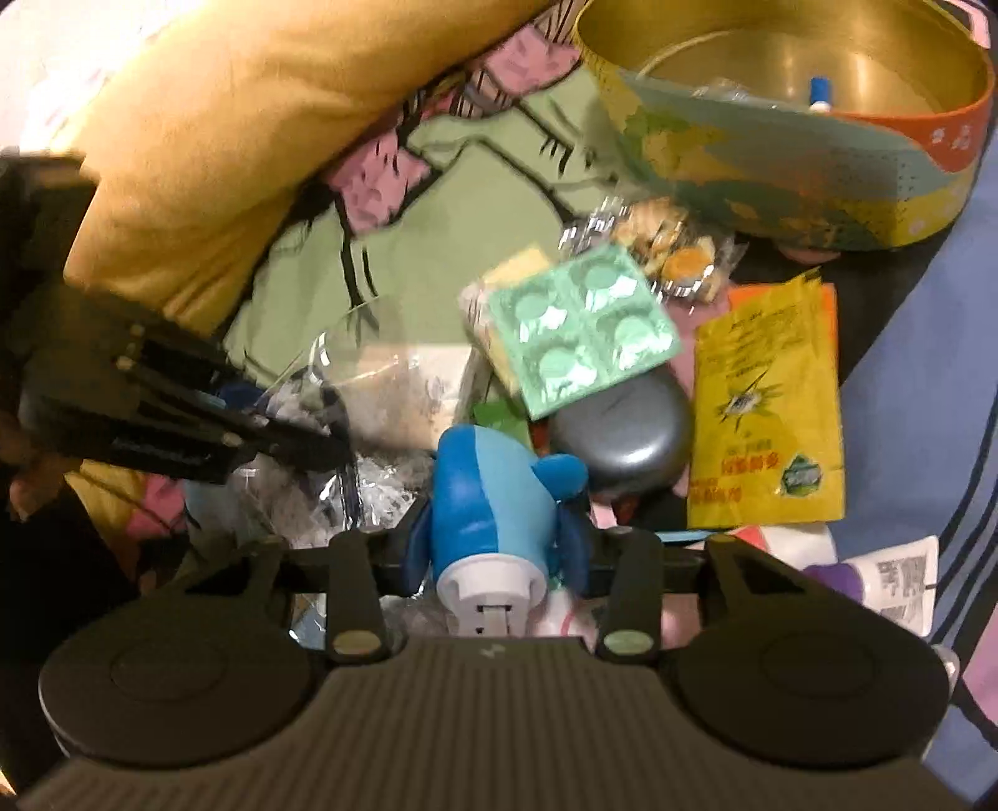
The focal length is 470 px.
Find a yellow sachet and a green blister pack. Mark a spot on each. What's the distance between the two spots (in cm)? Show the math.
Yellow sachet: pixel (768, 412), depth: about 14.4 cm
Green blister pack: pixel (581, 325), depth: about 19.8 cm
Offset in the image plane: about 7.0 cm
Depth offset = 19.8 - 14.4 = 5.4 cm
Distance = sqrt(offset in the image plane^2 + depth offset^2) = sqrt(7.0^2 + 5.4^2) = 8.8 cm
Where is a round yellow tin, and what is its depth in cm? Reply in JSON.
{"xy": [780, 144], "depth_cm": 14.4}
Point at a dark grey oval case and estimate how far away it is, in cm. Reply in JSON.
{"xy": [630, 437], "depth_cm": 16.8}
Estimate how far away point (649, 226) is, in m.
0.223
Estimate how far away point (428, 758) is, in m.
0.037
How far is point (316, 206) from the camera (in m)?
0.377
